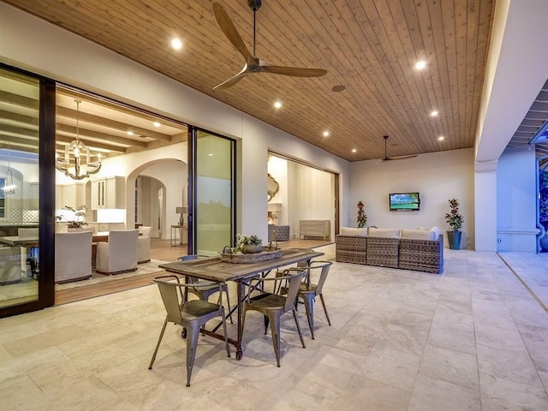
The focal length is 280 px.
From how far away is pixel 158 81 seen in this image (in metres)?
4.30

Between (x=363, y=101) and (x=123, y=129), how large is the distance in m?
5.35

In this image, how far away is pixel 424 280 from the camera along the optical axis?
4.88m

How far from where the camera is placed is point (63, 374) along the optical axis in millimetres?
2045

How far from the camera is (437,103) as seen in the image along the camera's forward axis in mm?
5457

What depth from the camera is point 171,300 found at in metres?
2.03

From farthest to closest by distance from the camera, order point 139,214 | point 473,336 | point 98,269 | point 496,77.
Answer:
point 139,214 > point 98,269 > point 496,77 > point 473,336

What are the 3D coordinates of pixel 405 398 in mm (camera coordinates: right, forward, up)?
(845, 1796, -1241)

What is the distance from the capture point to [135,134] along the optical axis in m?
7.13

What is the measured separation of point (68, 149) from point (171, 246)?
4405mm

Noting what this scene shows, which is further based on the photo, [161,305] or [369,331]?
[161,305]

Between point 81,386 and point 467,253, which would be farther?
point 467,253

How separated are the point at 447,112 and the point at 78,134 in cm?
853

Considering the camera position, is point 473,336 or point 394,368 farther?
point 473,336

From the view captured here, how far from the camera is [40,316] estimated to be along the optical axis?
3.13m

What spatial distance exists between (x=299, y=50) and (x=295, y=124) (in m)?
3.07

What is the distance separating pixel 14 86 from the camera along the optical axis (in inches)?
127

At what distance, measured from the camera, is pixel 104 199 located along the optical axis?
8820 mm

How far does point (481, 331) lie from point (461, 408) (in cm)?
144

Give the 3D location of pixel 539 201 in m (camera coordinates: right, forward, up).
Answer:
(7.78, 8.20, 0.11)

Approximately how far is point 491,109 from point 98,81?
218 inches

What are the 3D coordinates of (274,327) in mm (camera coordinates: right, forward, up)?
(3, 2225, -972)

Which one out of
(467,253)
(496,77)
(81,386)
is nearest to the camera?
(81,386)
